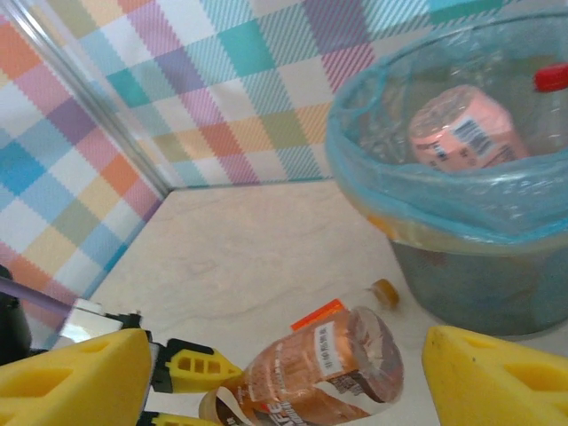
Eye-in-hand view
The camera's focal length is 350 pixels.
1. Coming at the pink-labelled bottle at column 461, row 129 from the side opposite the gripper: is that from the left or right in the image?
right
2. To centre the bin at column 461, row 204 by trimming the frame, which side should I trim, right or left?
left
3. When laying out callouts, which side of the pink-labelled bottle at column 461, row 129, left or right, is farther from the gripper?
right
